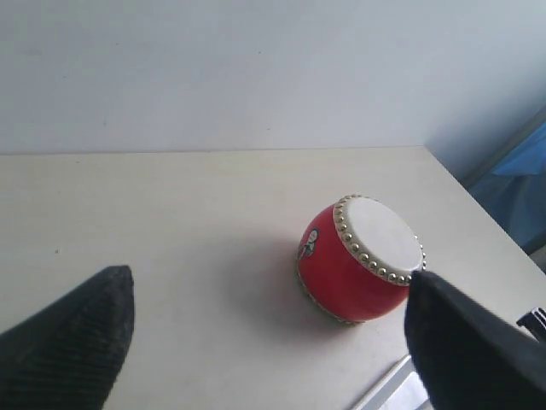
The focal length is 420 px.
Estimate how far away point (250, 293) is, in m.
0.459
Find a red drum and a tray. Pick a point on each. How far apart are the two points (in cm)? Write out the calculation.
Red drum: at (357, 266), depth: about 43.4 cm
Tray: at (393, 395), depth: about 45.7 cm
Gap in the image plane: about 14.8 cm
Depth gap = 45.7 - 43.4 = 2.3 cm
Straight-line distance = sqrt(gap in the image plane^2 + depth gap^2) = sqrt(14.8^2 + 2.3^2) = 15.0 cm
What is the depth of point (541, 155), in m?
1.638
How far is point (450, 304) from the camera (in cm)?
9.6
